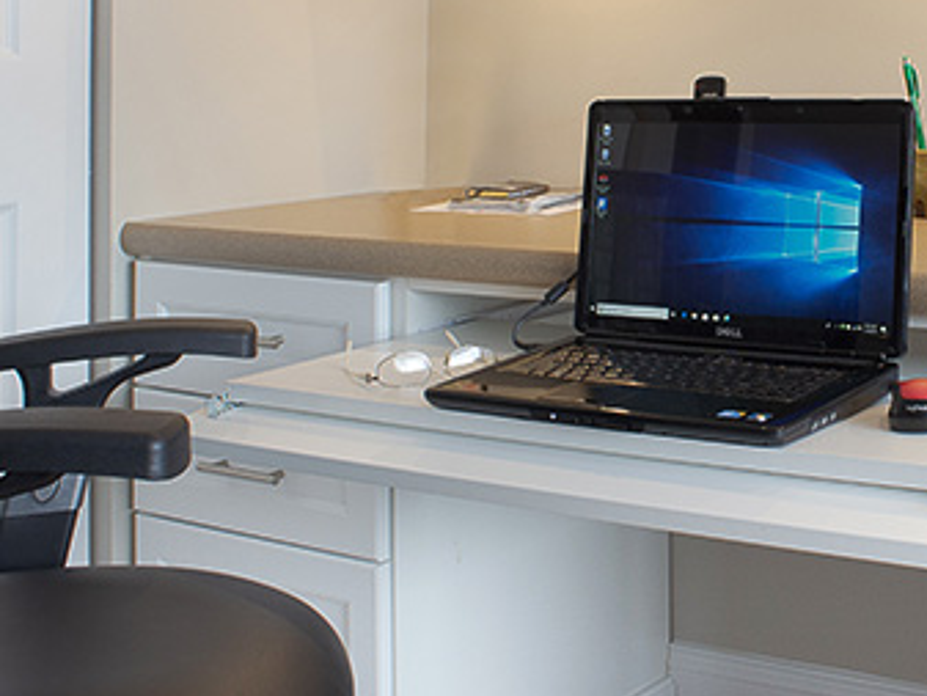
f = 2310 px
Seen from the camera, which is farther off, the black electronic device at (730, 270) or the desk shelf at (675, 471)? black electronic device
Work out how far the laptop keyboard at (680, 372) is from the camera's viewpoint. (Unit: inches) 93
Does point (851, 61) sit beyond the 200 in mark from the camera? No.
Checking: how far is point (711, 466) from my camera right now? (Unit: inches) 84
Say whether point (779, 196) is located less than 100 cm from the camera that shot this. No.
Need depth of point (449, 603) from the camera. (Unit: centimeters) 275
